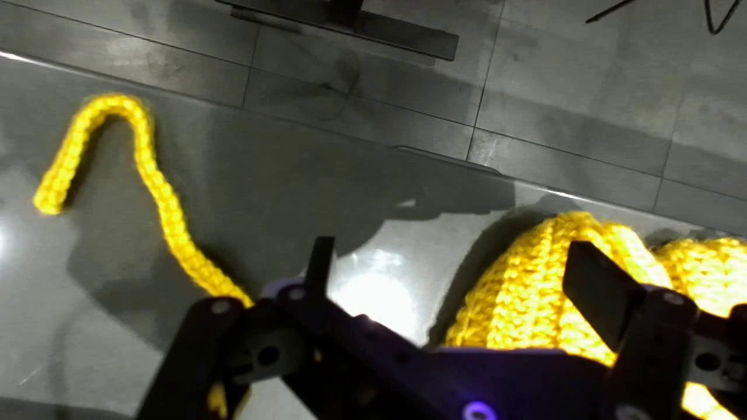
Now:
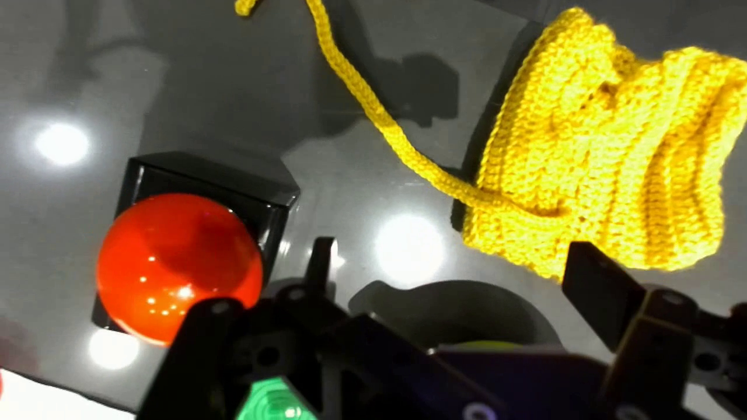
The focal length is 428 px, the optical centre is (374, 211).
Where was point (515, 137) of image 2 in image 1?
hidden
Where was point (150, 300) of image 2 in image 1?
out of view
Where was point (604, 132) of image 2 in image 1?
hidden
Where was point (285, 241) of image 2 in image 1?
out of view
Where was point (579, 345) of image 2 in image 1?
out of view
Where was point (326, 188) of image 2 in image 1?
out of view
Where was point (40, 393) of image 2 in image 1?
out of view
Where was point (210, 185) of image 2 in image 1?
out of view
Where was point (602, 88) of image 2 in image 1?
hidden
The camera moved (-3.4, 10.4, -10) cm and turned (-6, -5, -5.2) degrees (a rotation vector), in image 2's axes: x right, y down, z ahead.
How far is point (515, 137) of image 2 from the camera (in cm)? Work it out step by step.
Match in image 1: hidden, so can't triangulate
Depth ≈ 28.6 cm
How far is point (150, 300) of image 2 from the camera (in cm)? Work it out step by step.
Match in image 1: out of view, so can't triangulate
Depth ≈ 21.6 cm
